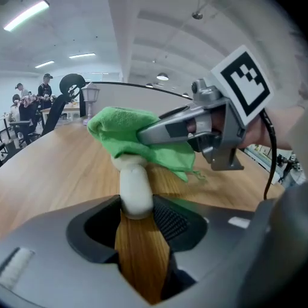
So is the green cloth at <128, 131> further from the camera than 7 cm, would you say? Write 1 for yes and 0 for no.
1
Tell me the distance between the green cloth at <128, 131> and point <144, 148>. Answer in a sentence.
Measured in 3D, the distance from the green cloth at <128, 131> to point <144, 148> is 3.5 cm.
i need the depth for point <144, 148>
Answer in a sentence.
From the lens, point <144, 148> is about 14.2 cm away.
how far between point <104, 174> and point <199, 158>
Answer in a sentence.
The distance from point <104, 174> to point <199, 158> is 28.8 cm.
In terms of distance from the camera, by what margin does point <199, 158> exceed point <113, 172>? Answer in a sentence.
The camera's distance to point <199, 158> is greater than its distance to point <113, 172> by 14.7 cm.
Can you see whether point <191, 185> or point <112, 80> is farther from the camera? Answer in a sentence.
Depth comparison of point <191, 185> and point <112, 80>: the farther is point <112, 80>.
